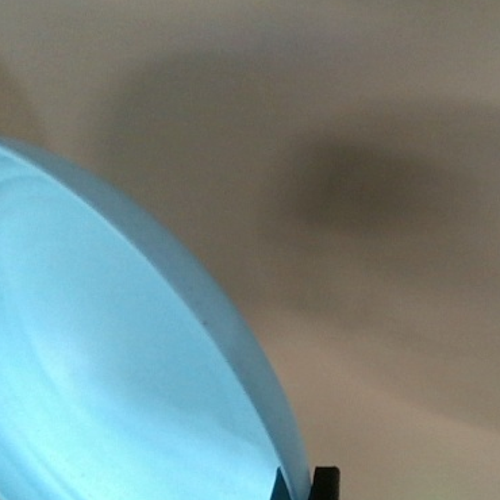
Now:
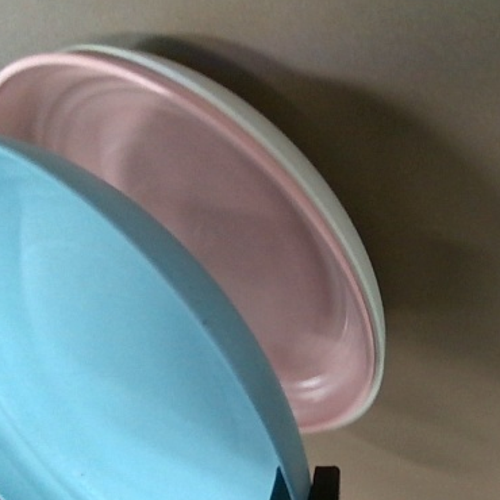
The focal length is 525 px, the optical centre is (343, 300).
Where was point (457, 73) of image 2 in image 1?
out of view
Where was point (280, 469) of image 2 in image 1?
on the gripper
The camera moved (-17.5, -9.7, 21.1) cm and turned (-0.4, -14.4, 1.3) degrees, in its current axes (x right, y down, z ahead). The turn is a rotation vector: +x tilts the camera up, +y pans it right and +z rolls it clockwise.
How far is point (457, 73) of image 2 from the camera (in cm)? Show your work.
Same point in image 1: out of view, so can't triangulate
Depth ≈ 14.7 cm
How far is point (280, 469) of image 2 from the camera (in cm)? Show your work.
Same point in image 1: it moves with the camera, so can't triangulate
Depth ≈ 13.9 cm
